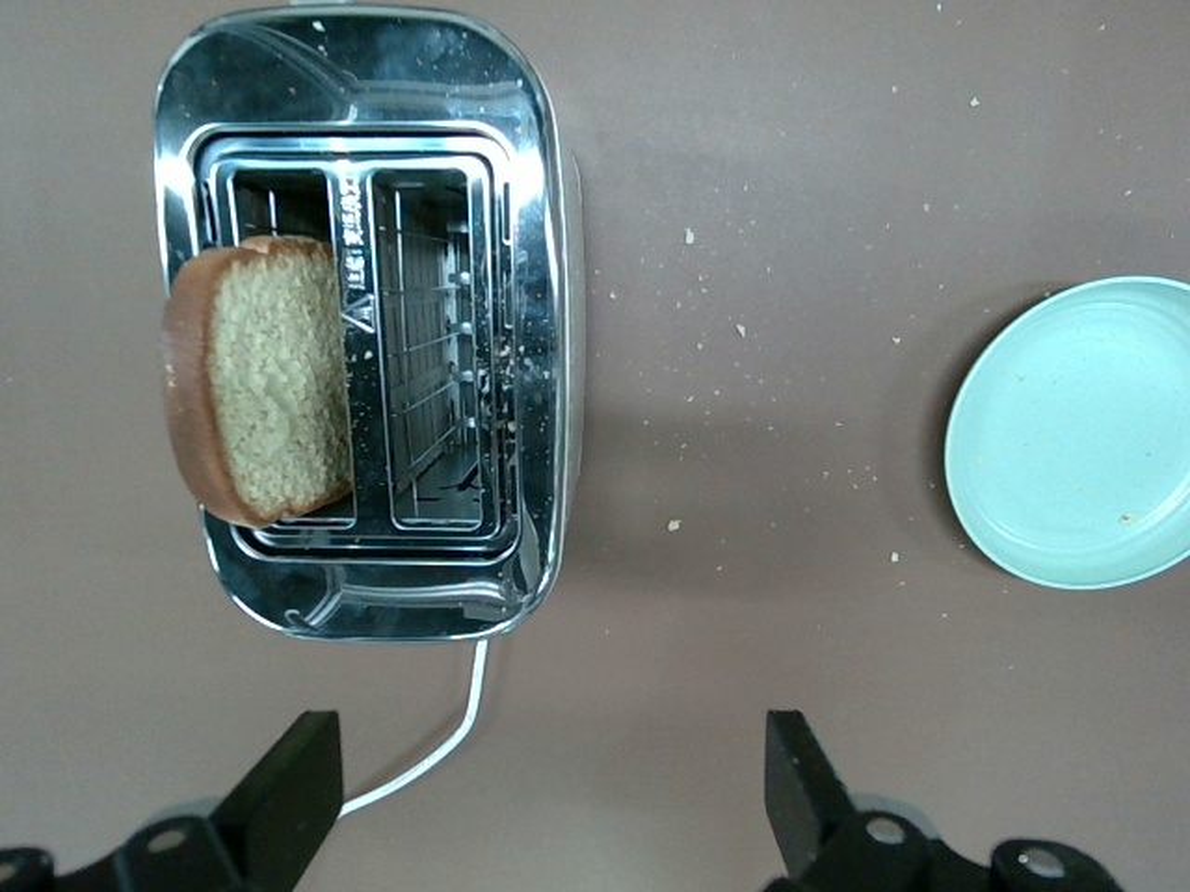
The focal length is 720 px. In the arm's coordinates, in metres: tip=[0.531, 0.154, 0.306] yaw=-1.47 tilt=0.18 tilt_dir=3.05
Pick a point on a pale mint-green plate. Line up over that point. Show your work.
Pale mint-green plate: pixel (1088, 435)
Where the gripper would land: (601, 423)
Gap right in the image ~ 0.313 m
Gap up in the image ~ -0.013 m
Image right, in the arm's axes = (cos(yaw), sin(yaw)) = (cos(-1.47), sin(-1.47)) = (0.101, -0.995)
Image up, in the arm's axes = (-sin(yaw), cos(yaw)) = (0.995, 0.101)
Move = gap right * image right + gap up * image up = 0.313 * (0.101, -0.995) + (-0.013) * (0.995, 0.101) = (0.019, -0.313) m
Goal = tip + move = (0.531, 0.154) + (0.019, -0.313) = (0.550, -0.159) m
Distance to move = sqrt(0.019**2 + (-0.313)**2) = 0.314 m
Lined up before the move (within 0.02 m)? 0.314 >= 0.02, so no
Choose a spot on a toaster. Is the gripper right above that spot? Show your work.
Toaster: pixel (530, 281)
Where the gripper would land: (601, 423)
Gap right in the image ~ -0.018 m
Gap up in the image ~ 0.095 m
Image right, in the arm's axes = (cos(yaw), sin(yaw)) = (cos(-1.47), sin(-1.47)) = (0.101, -0.995)
Image up, in the arm's axes = (-sin(yaw), cos(yaw)) = (0.995, 0.101)
Move = gap right * image right + gap up * image up = -0.018 * (0.101, -0.995) + 0.095 * (0.995, 0.101) = (0.093, 0.028) m
Goal = tip + move = (0.531, 0.154) + (0.093, 0.028) = (0.624, 0.182) m
Distance to move = sqrt(0.093**2 + 0.028**2) = 0.097 m
Lined up (within 0.02 m)? 0.097 >= 0.02, so no
